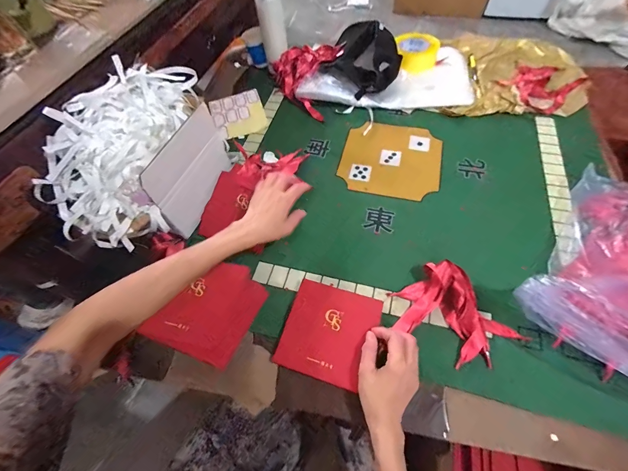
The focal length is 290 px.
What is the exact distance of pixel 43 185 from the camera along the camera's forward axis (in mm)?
430

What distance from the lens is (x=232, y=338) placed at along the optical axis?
0.465 meters

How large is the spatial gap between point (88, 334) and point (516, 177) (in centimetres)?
74.2

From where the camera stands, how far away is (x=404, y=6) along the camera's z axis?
181.9 centimetres

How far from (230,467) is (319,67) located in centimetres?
89.1

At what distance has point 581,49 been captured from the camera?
1.633m

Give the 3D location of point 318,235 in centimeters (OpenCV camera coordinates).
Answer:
(0.9, 0.0, 59.5)

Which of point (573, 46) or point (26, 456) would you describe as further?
point (573, 46)

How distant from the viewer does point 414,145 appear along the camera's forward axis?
2.165 feet

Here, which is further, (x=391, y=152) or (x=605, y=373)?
(x=391, y=152)

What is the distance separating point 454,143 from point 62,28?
2.549ft

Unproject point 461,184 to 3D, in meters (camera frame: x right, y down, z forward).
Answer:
(0.301, -0.105, 0.594)

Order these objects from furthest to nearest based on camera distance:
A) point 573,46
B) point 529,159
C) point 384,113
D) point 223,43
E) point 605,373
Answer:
1. point 573,46
2. point 223,43
3. point 384,113
4. point 529,159
5. point 605,373

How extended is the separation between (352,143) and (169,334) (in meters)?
0.536

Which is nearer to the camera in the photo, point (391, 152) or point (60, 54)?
point (60, 54)

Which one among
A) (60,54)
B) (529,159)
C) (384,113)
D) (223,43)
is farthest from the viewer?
(223,43)

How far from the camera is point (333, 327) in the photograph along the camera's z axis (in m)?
0.454

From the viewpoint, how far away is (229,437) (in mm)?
506

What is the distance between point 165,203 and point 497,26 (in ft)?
6.941

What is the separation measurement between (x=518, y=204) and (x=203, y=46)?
777mm

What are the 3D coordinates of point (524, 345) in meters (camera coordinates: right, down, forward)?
(0.314, 0.164, 0.433)

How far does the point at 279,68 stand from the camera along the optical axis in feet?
2.479

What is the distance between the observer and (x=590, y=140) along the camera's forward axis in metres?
0.628
